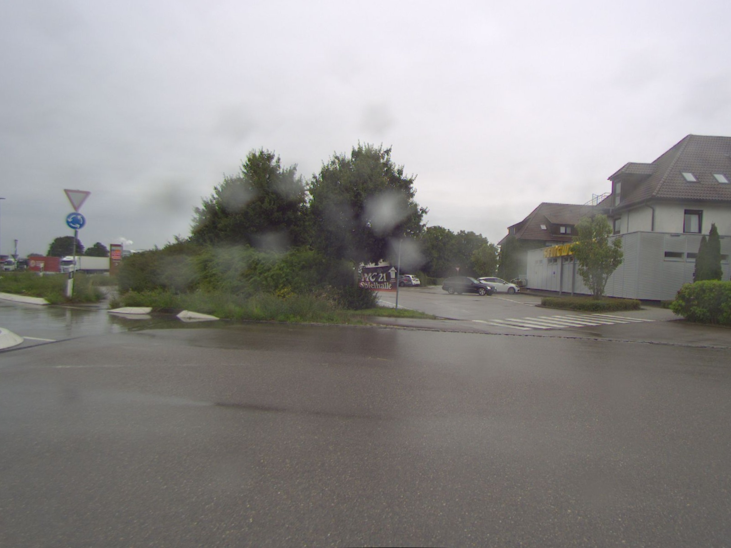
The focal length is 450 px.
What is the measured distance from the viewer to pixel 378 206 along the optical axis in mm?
16077

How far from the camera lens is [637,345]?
949 centimetres

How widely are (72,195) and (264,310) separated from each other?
9135 mm

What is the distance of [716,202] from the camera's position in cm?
2788

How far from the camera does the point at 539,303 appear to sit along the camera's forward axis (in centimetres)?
2017

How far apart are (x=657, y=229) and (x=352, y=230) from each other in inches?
691

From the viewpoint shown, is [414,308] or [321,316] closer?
[321,316]

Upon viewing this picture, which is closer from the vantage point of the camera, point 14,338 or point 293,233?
point 14,338

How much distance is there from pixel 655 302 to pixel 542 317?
1078 cm

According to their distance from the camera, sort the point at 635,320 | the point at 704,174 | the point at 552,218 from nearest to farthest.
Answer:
1. the point at 635,320
2. the point at 704,174
3. the point at 552,218

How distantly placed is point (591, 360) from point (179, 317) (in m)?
11.7

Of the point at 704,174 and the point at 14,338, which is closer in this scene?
the point at 14,338

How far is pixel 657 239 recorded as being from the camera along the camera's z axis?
76.6 feet

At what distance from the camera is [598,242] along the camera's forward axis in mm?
20493

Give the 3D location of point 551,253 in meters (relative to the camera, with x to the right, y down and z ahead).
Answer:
(15.47, -1.61, 36.35)

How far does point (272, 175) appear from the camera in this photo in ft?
66.4

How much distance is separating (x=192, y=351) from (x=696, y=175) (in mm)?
34003

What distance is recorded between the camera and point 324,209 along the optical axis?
1629cm

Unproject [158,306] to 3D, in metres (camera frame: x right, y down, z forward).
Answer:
(-6.22, 0.95, 14.08)

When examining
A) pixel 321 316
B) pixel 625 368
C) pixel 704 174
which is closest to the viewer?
pixel 625 368

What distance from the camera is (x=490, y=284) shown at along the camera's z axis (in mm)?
35034

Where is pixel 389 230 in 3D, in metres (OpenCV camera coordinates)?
(0.87, -1.52, 16.31)

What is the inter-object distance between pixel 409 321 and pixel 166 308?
7.29 metres
